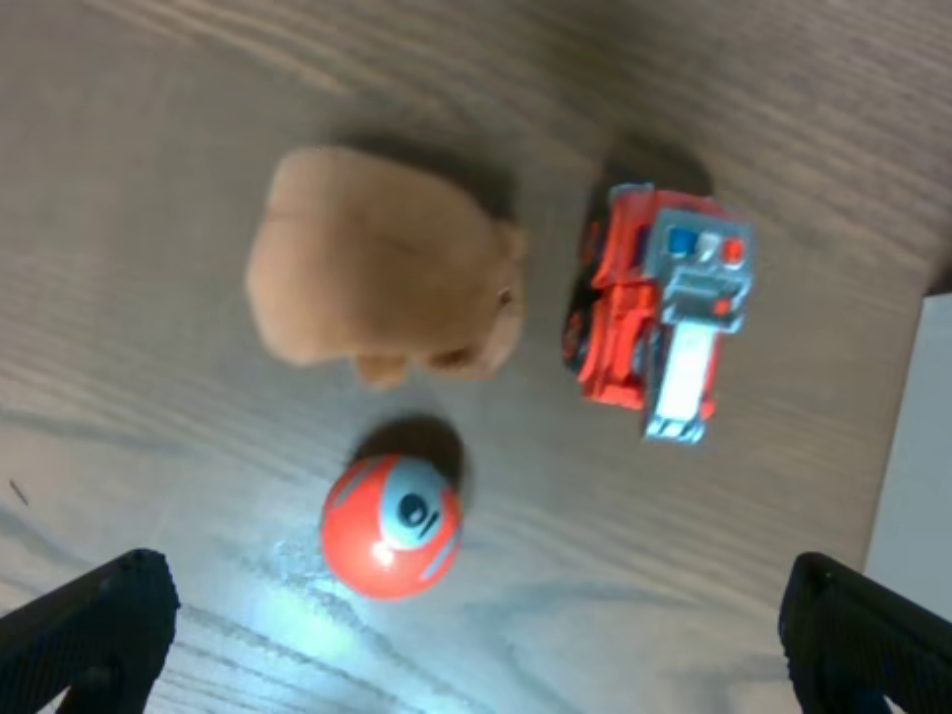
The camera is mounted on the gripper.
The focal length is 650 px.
Prompt: If someone slid the orange ball over to the brown plush toy, would it travel up or down in the frame?
Response: Up.

Prompt: Does the claw lie to the left of the brown plush toy here? (yes/no)
Response: No.

Prompt: Looking at the picture, are the fingertips to the right or to the left of the orange ball?
Response: Right.

Prompt: Is the gripper's fingertip position short of the brown plush toy after moving 0.06 m forward? (yes/no)
Response: Yes.

Prompt: Does pushing the gripper 0.27 m ahead make its fingertips undershoot the orange ball? (yes/no)
Response: No.

